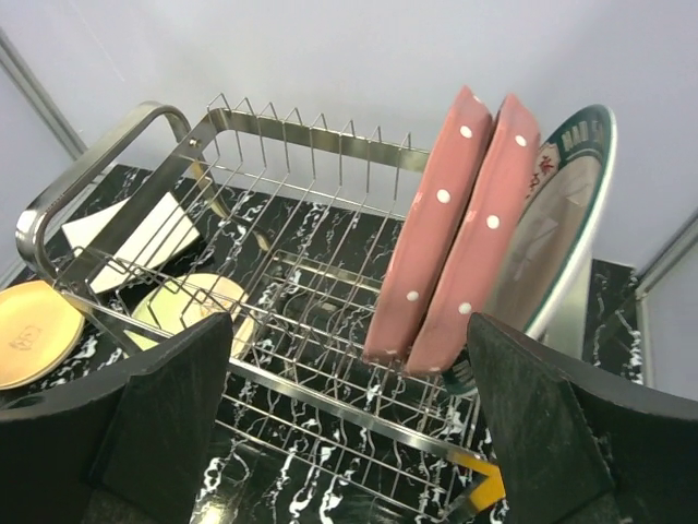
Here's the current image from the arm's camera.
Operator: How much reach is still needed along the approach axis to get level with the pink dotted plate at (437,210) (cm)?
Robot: Looks like 7.6cm.
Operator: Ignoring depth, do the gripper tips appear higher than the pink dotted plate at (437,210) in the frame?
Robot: No.
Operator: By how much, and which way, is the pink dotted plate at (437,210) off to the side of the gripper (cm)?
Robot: 4.4cm right or so.
